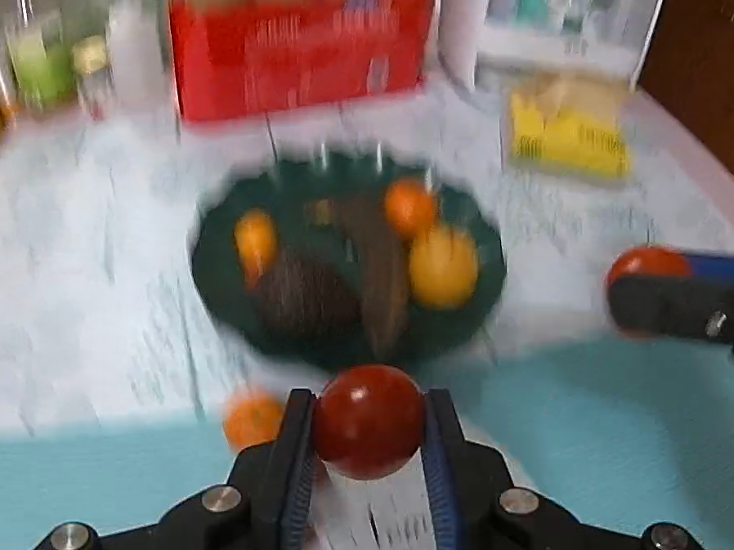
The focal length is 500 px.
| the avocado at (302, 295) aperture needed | 6.0 cm |
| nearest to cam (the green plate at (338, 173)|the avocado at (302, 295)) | the avocado |
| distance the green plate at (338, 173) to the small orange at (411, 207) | 9.3 cm |
